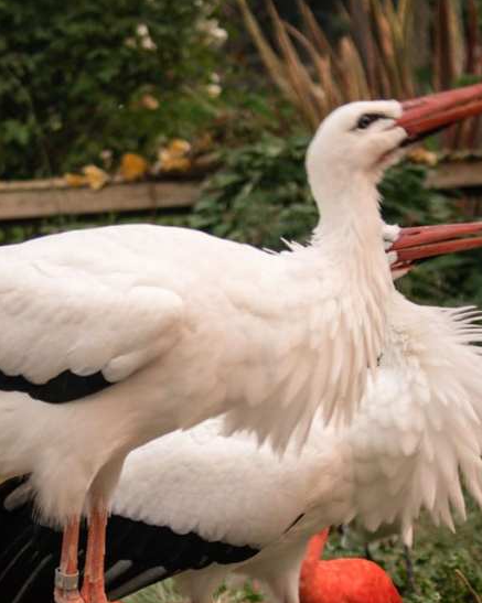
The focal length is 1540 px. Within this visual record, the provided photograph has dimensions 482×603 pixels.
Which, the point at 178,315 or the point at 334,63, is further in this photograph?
the point at 334,63

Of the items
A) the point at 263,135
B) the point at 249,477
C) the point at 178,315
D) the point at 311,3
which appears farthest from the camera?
the point at 311,3

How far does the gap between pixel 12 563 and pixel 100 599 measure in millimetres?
655

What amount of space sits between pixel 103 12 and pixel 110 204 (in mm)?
1268

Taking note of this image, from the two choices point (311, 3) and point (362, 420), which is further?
point (311, 3)

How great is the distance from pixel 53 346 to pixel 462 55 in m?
6.78

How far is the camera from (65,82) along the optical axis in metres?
8.56

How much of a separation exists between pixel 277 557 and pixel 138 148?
16.2 feet

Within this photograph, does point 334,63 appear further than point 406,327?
Yes

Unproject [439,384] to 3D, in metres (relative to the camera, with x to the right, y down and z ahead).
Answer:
(0.54, 0.23, 4.25)

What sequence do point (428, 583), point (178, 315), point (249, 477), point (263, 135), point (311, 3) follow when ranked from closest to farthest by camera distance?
point (178, 315), point (249, 477), point (428, 583), point (263, 135), point (311, 3)

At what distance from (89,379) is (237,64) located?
7.37 m

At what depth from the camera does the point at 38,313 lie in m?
3.21

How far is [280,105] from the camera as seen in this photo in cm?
924

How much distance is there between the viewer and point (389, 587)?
14.7ft

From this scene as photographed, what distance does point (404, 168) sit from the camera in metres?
7.69

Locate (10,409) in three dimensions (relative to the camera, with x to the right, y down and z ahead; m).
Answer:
(-0.50, 0.23, 3.28)

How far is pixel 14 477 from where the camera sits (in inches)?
150

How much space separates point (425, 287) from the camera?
774cm

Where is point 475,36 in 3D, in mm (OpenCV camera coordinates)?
(1315, -1483, 8749)

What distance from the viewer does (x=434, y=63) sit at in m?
9.41

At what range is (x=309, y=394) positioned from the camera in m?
3.32

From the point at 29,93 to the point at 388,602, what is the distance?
4.81 metres
